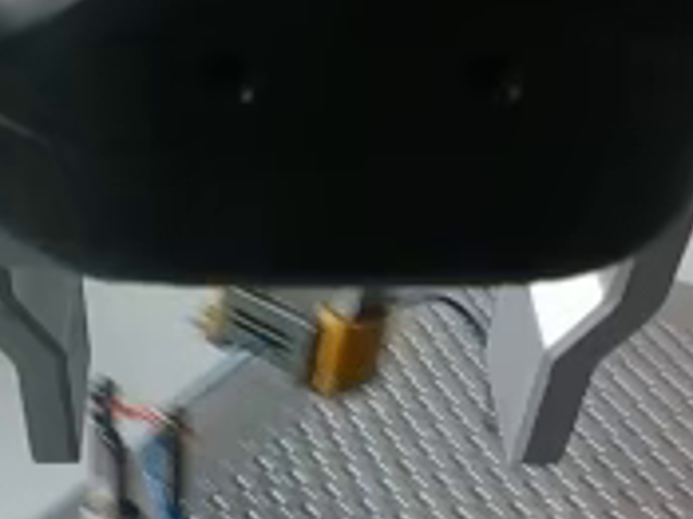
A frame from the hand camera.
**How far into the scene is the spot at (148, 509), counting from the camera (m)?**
The depth is 0.358 meters.

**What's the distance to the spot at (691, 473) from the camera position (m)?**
It's about 0.627 meters away.

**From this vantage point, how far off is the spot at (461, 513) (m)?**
The spot at (461, 513) sits about 0.581 meters away.

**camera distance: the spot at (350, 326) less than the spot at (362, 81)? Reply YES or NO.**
NO.

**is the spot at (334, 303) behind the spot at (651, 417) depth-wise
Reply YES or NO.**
NO.

